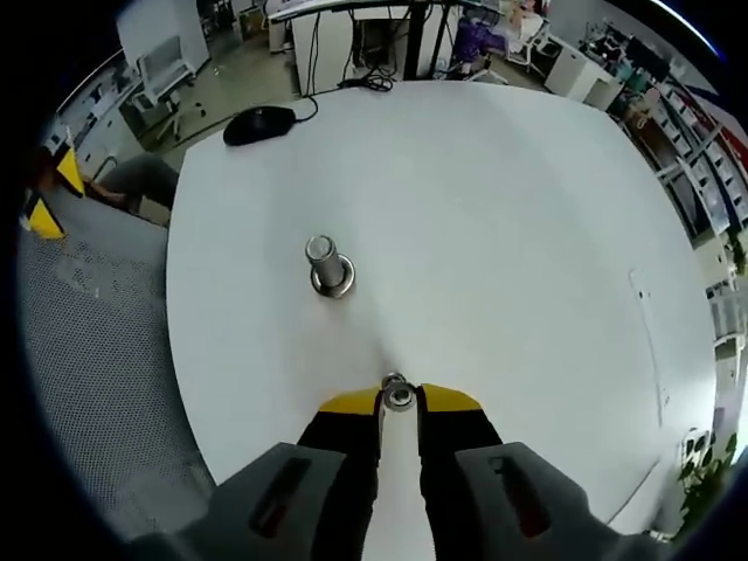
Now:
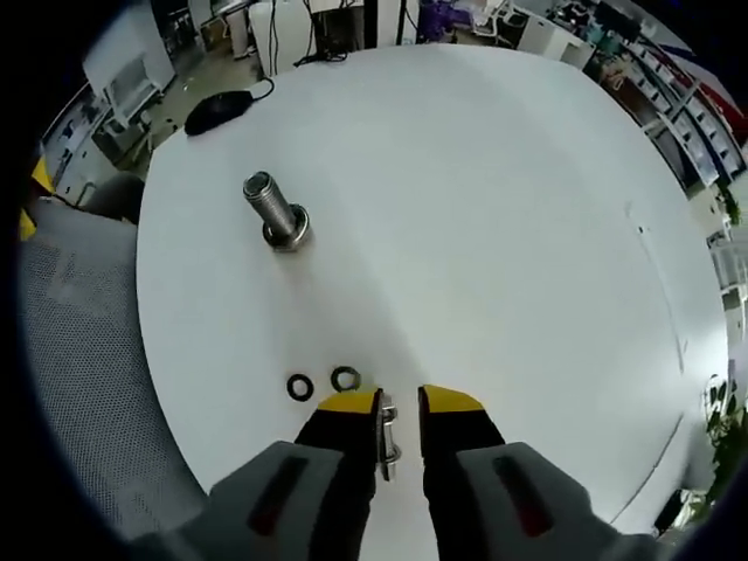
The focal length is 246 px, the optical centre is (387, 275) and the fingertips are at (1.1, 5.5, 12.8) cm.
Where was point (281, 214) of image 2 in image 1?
[334, 271]
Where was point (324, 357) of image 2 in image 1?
[348, 383]
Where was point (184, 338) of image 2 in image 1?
[214, 351]
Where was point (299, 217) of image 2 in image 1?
[347, 270]
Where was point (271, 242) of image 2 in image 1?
[317, 287]
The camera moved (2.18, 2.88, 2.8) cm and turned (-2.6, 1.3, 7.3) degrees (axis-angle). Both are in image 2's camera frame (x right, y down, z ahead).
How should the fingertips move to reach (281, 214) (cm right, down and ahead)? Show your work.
Same point in image 1: (334, 271)
Lens distortion: too large to triangulate
Depth ≈ 13.7 cm
Right of the camera ≈ -6.5 cm
Down from the camera ≈ -3.7 cm
From the fingertips = (right, down, depth) − fingertips = (-6.5, -3.7, 13.7) − (1.1, 5.5, 12.8) = (-7.6, -9.2, 0.9) cm
Would the fingertips close on that exact spot? no
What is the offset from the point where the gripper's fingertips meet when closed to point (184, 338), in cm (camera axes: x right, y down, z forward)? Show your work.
Same point in image 1: (214, 351)
Lens distortion: too large to triangulate
Depth ≈ 15.5 cm
Right of the camera ≈ -17.9 cm
Down from the camera ≈ 5.5 cm
From the fingertips = (right, down, depth) − fingertips = (-17.9, 5.5, 15.5) − (1.1, 5.5, 12.8) = (-19.0, 0.0, 2.7) cm
Would the fingertips close on that exact spot? no
